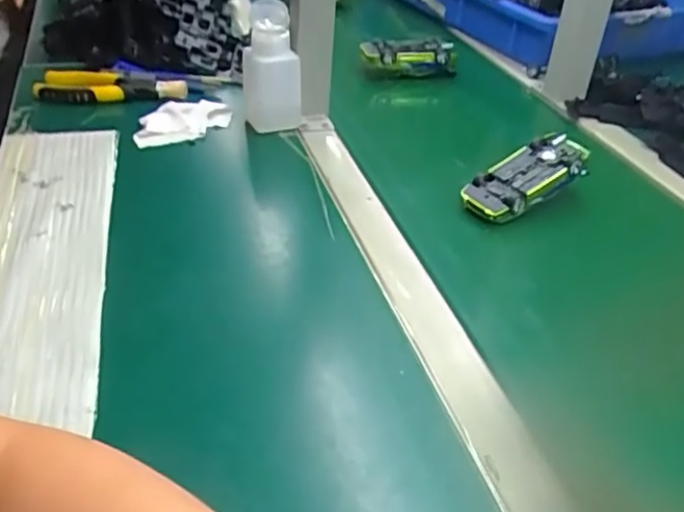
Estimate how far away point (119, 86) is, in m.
0.77
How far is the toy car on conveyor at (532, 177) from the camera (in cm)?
62.5
